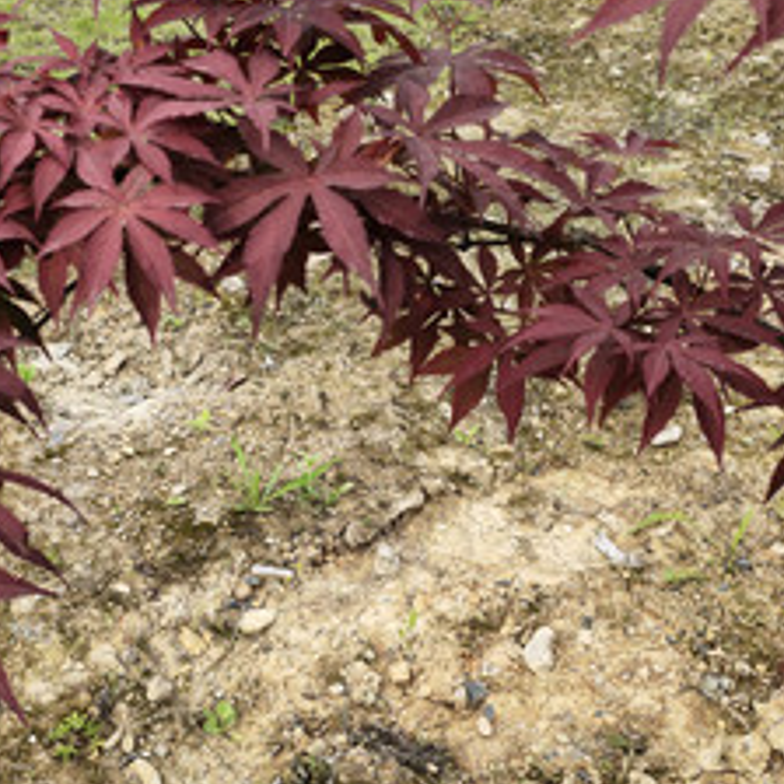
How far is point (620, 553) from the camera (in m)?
2.783
